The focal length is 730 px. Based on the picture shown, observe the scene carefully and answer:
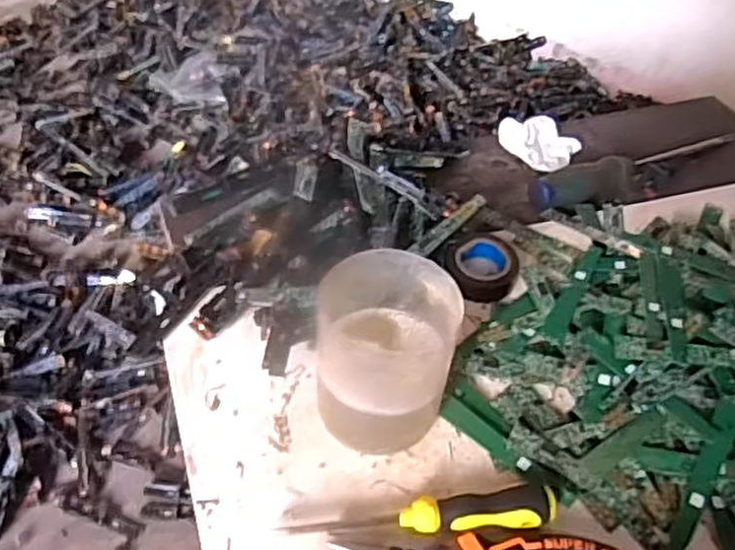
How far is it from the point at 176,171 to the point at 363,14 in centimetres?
50.7

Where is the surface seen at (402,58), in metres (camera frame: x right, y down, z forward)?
(0.063, -0.396, 1.327)

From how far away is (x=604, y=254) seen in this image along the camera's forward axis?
54.0 centimetres

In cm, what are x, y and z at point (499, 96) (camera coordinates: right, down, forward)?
(23.7, -32.1, 130.1)

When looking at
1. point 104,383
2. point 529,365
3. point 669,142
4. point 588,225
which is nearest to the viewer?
point 529,365

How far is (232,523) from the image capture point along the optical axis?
0.392m

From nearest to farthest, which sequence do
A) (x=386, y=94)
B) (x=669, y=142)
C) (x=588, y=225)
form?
(x=588, y=225)
(x=669, y=142)
(x=386, y=94)

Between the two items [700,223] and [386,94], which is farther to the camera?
[386,94]

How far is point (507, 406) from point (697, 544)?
126mm

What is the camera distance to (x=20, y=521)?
2.639 feet

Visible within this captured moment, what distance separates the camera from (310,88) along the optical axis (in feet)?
4.271

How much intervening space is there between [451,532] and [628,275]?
0.235 m

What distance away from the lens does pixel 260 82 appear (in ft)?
4.338

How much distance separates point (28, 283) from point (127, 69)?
0.518 m

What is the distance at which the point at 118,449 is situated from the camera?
86.7cm

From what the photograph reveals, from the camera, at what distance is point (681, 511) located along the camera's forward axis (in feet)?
1.347

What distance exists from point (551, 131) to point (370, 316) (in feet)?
1.028

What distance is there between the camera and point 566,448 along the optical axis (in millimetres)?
433

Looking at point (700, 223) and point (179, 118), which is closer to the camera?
point (700, 223)

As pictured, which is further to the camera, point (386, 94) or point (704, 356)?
point (386, 94)

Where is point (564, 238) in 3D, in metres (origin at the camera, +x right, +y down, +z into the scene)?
(0.151, -0.028, 0.558)

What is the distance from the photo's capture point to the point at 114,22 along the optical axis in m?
1.386

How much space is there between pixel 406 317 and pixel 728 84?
39.67 inches
